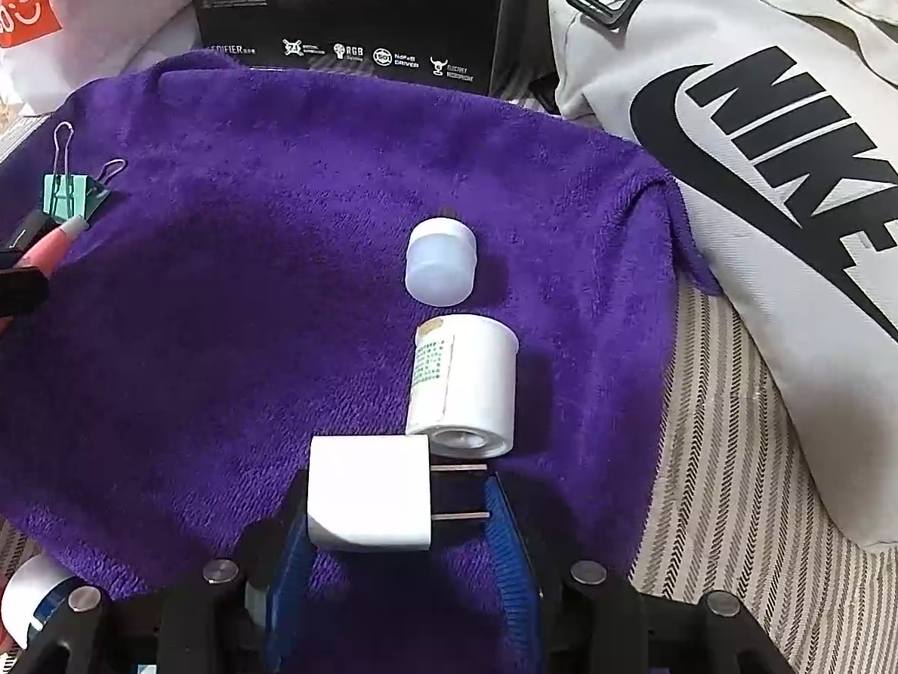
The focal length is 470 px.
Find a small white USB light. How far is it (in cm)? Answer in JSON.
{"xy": [442, 261], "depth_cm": 14.1}
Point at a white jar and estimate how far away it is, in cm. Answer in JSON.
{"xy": [463, 389], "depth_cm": 11.3}
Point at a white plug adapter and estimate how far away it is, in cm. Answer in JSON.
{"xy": [368, 495], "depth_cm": 10.1}
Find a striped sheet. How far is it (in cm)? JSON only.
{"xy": [735, 457], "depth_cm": 13.4}
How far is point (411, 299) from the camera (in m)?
0.158
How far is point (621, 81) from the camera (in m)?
0.152
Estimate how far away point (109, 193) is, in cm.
19.4
